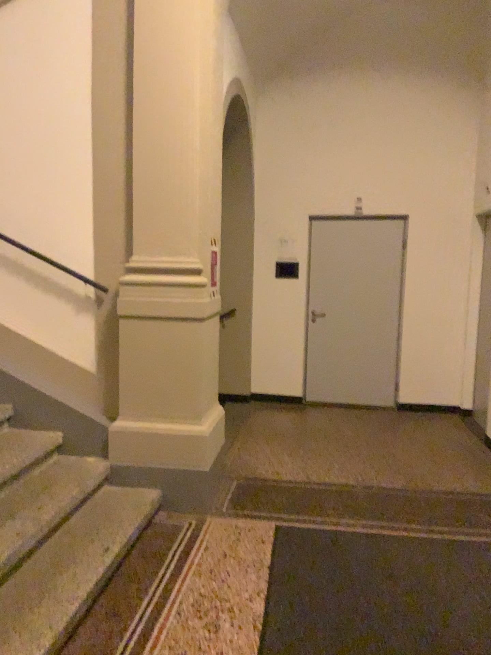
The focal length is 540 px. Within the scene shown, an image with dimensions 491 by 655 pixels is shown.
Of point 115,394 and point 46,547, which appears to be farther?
point 115,394

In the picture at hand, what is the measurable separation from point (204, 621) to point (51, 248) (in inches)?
91.8

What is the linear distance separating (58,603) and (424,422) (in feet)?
11.9

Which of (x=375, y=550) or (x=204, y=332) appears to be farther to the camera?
(x=204, y=332)

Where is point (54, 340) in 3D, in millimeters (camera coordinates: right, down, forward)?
(-1231, 129, 3514)

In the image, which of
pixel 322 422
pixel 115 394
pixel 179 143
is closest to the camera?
pixel 179 143

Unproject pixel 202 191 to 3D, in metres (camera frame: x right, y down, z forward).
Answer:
(-0.25, -0.75, 3.18)

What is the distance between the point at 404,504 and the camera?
11.3 ft

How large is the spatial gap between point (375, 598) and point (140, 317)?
1.92 m

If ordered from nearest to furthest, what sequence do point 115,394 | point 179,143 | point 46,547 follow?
point 46,547 < point 179,143 < point 115,394

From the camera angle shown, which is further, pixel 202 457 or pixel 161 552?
pixel 202 457

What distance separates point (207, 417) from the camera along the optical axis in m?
3.24

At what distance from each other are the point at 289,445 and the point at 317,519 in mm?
1155

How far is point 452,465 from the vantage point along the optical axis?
4090mm

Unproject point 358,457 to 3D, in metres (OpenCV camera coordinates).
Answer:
(0.87, 1.05, 4.16)

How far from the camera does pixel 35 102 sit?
338 centimetres

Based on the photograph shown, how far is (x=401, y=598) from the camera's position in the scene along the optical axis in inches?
95.7

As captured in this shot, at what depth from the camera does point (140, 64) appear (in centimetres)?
317

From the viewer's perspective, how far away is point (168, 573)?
2592 millimetres

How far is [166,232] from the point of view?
3217mm

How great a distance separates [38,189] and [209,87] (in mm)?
1244

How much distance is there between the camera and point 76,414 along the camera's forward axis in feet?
11.0

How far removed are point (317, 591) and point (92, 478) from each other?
4.63ft
